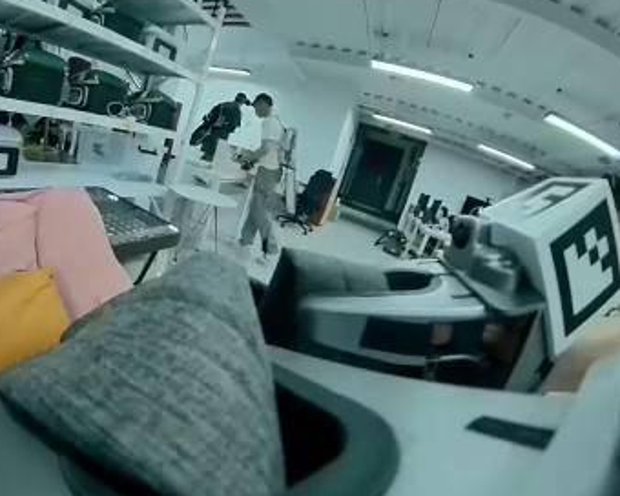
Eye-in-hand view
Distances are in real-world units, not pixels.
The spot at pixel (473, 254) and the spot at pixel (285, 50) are 183.6 in apart.
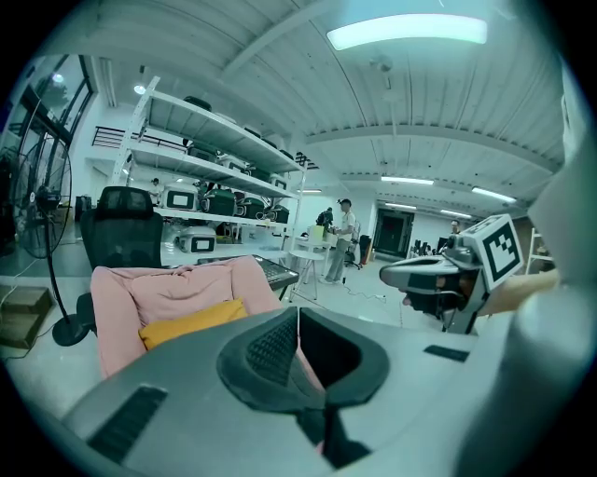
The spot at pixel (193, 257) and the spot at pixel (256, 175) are 45.3 in apart.
